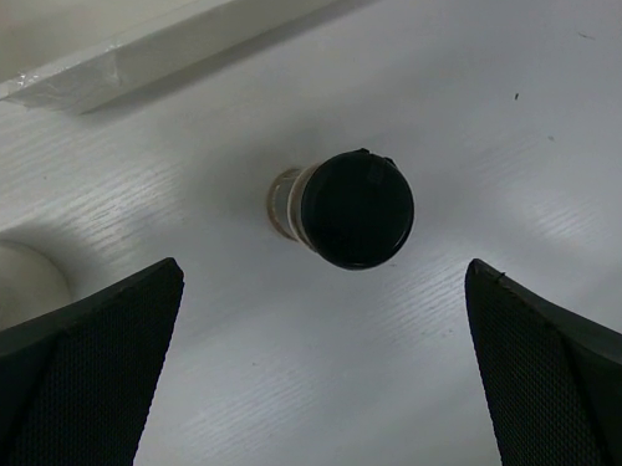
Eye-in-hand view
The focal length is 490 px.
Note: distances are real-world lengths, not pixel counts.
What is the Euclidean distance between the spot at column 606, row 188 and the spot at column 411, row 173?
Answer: 0.143m.
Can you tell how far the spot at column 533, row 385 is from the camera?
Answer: 0.094m.
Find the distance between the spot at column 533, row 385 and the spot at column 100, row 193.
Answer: 0.217m.
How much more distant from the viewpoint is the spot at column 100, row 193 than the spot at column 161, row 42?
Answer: 0.067m.
